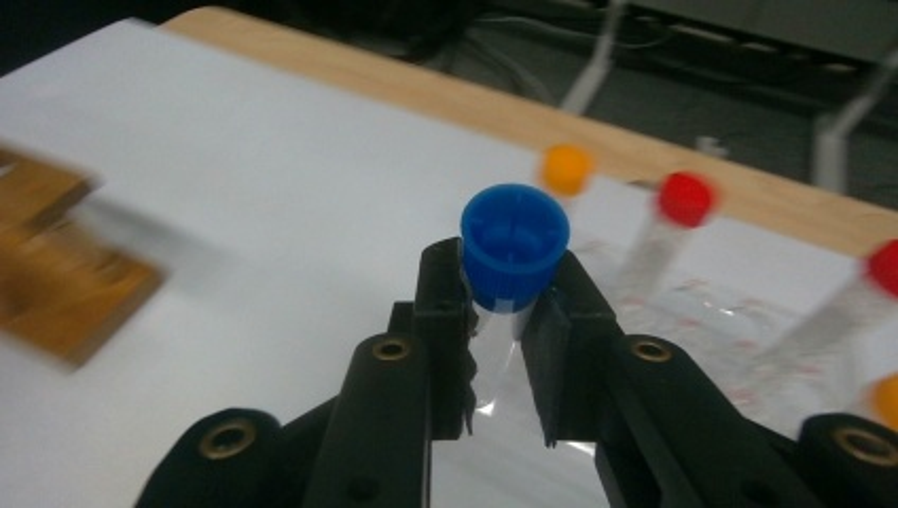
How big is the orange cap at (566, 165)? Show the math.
Actual size ≈ 2.1 cm
Edges: (566, 144), (566, 195)
Apparent size = 195 - 144 = 51 px
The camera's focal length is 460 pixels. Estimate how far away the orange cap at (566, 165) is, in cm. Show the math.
Distance = focal length × actual size / apparent size = 460 × 2.1 / 51 = 18.9 cm
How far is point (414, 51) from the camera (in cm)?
160.8
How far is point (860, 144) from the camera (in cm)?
143.2
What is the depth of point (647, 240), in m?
0.188
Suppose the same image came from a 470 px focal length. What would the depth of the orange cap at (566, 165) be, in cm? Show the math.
Distance = focal length × actual size / apparent size = 470 × 2.1 / 51 = 19.4 cm
